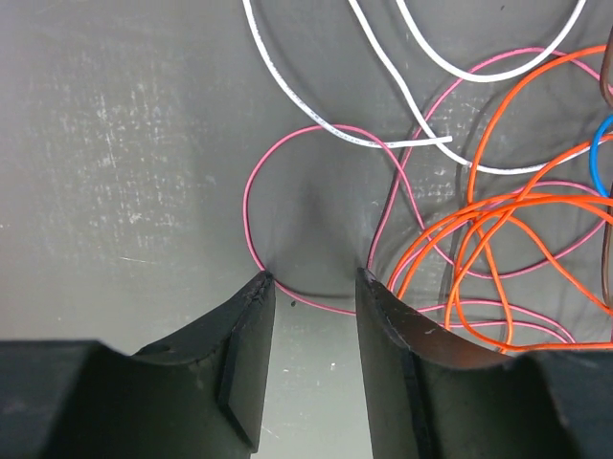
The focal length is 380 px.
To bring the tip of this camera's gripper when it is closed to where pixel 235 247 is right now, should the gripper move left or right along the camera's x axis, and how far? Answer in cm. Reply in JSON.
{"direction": "left", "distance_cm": 3.1}

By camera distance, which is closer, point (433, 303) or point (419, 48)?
point (419, 48)

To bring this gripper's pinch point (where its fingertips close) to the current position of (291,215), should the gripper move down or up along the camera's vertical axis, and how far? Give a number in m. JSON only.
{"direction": "up", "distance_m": 0.025}

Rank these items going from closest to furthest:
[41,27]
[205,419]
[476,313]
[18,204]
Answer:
[205,419], [41,27], [18,204], [476,313]

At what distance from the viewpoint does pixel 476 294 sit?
0.509 feet

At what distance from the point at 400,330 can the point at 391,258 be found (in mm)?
66

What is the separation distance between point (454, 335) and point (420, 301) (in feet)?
0.248

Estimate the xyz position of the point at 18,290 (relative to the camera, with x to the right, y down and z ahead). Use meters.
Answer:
(-0.120, 0.025, 0.152)

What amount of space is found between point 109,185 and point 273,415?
0.419 ft

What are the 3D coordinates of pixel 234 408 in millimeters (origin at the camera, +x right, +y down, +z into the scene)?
(-16, 36, 76)

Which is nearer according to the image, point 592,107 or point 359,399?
point 592,107

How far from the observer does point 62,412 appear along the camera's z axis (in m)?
0.032

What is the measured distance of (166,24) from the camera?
116 millimetres

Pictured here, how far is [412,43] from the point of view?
0.120 m

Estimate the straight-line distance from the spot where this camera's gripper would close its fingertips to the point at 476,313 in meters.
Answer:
0.072

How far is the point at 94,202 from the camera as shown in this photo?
138 mm

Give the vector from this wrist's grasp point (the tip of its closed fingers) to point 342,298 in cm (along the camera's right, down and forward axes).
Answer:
(1.2, 0.9, 0.6)

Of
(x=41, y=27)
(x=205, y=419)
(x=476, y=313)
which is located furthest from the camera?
(x=476, y=313)

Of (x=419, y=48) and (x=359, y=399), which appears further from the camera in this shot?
(x=359, y=399)

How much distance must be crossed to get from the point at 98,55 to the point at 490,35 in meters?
0.127

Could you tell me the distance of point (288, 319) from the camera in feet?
0.521

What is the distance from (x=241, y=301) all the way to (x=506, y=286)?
0.111m

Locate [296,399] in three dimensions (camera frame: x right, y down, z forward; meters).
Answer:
(-0.007, 0.080, 0.176)

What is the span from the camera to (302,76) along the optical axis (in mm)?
123

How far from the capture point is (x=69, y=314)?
156 mm

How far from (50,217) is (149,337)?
6.2 centimetres

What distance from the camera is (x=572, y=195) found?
12.7 cm
